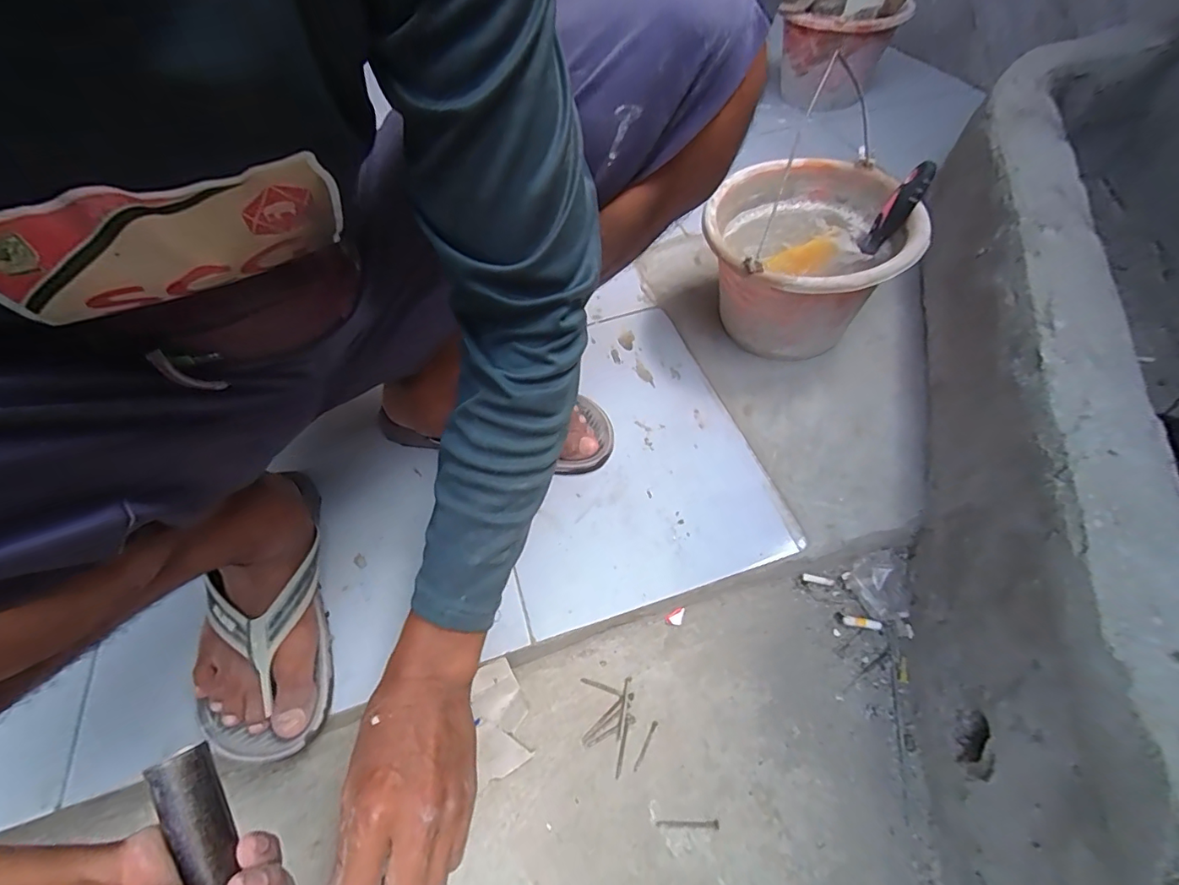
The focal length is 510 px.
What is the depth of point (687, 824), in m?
0.41
